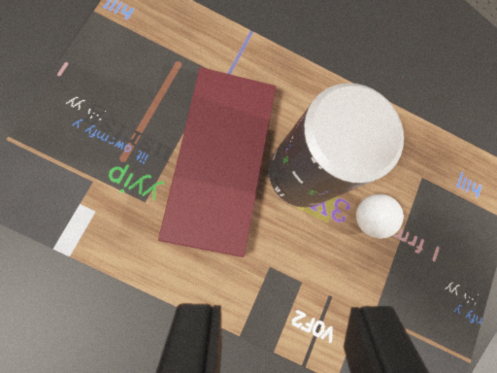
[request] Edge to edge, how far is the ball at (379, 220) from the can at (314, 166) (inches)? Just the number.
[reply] 1.0
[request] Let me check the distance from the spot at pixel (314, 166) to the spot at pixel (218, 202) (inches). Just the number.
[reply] 4.1
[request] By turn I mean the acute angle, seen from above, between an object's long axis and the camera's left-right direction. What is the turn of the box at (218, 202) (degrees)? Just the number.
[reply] 79
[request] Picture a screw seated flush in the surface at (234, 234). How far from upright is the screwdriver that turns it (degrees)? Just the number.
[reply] 0
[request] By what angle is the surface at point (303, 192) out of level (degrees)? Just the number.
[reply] 90
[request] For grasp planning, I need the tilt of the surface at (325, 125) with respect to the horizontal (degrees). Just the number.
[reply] 0
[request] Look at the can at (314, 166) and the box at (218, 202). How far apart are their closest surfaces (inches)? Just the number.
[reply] 0.3
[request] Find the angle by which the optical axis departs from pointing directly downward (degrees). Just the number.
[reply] 14
